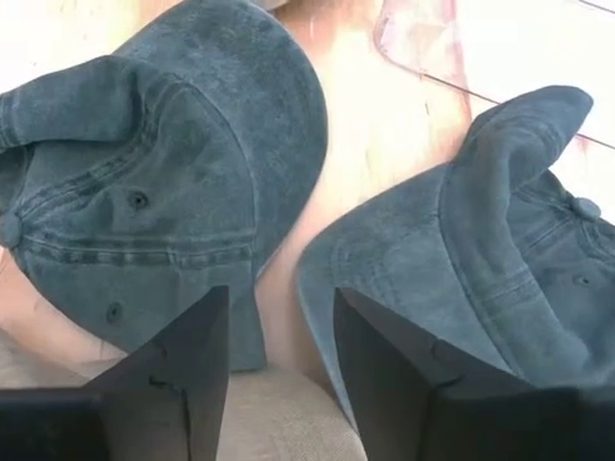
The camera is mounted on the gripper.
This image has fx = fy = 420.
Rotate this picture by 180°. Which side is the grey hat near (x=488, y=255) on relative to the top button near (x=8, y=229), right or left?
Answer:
left
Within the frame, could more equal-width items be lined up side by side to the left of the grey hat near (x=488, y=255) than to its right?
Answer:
yes
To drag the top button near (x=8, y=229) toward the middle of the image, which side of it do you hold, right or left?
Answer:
right
